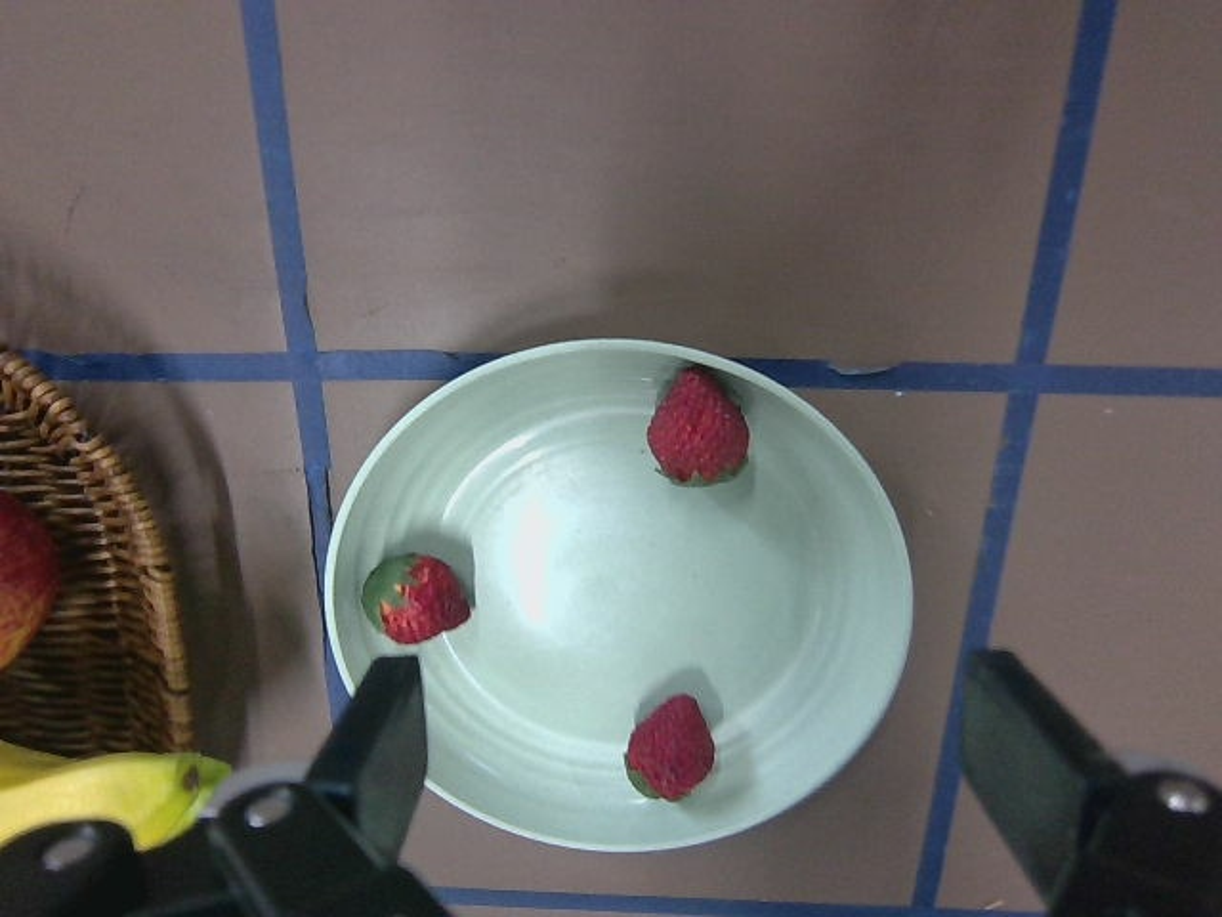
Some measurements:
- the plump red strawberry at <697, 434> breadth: 1.1 inches
